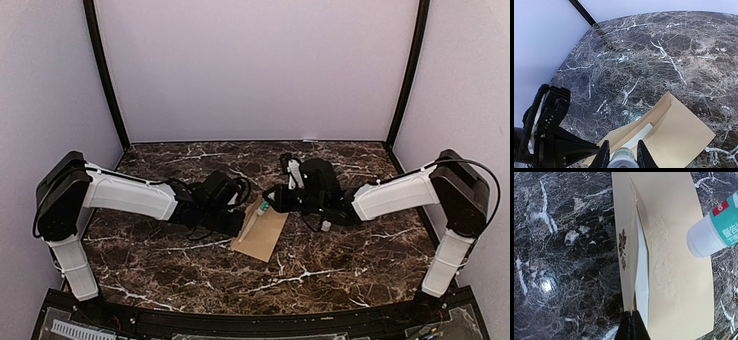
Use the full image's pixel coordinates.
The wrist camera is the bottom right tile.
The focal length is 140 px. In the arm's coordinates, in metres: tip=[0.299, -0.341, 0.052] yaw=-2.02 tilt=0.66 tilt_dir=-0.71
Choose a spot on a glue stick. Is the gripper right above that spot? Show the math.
Glue stick: pixel (726, 220)
Going straight down, the gripper lands at: (623, 304)
Gap right in the picture ≈ 0.036 m
Gap up in the picture ≈ 0.054 m
Picture right, in the arm's axes = (cos(yaw), sin(yaw)) = (cos(-2.02), sin(-2.02)) = (-0.434, -0.901)
Picture up, in the arm's axes = (-sin(yaw), cos(yaw)) = (0.901, -0.434)
Move = gap right × picture right + gap up × picture up = 0.036 × (-0.434, -0.901) + 0.054 × (0.901, -0.434) = (0.033, -0.056) m
Goal = tip + move = (0.299, -0.341) + (0.033, -0.056) = (0.332, -0.397) m
Distance to move = √(0.033² + (-0.056)²) = 0.065 m
Lined up (within 0.02 m)? 0.065 ≥ 0.02, so no
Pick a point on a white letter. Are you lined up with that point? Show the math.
White letter: pixel (642, 264)
Going straight down, the gripper lands at: (623, 304)
Gap right in the picture ≈ 0.018 m
Gap up in the picture ≈ 0.040 m
Picture right, in the arm's axes = (cos(yaw), sin(yaw)) = (cos(-2.02), sin(-2.02)) = (-0.434, -0.901)
Picture up, in the arm's axes = (-sin(yaw), cos(yaw)) = (0.901, -0.434)
Move = gap right × picture right + gap up × picture up = 0.018 × (-0.434, -0.901) + 0.040 × (0.901, -0.434) = (0.028, -0.034) m
Goal = tip + move = (0.299, -0.341) + (0.028, -0.034) = (0.327, -0.375) m
Distance to move = √(0.028² + (-0.034)²) = 0.044 m
Lined up (within 0.02 m)? 0.044 ≥ 0.02, so no
